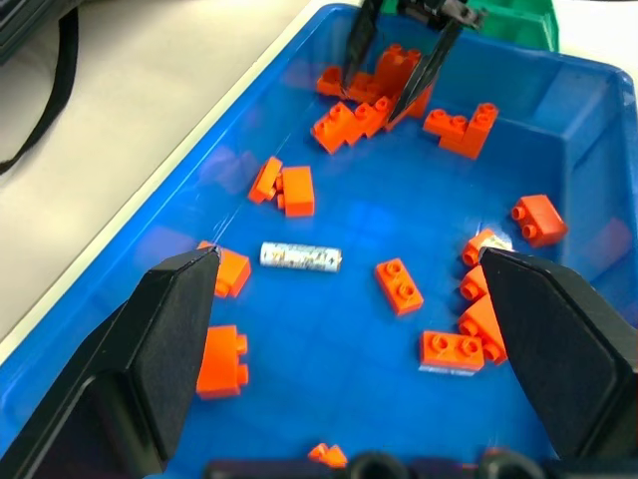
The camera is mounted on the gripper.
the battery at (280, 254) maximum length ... 5 centimeters
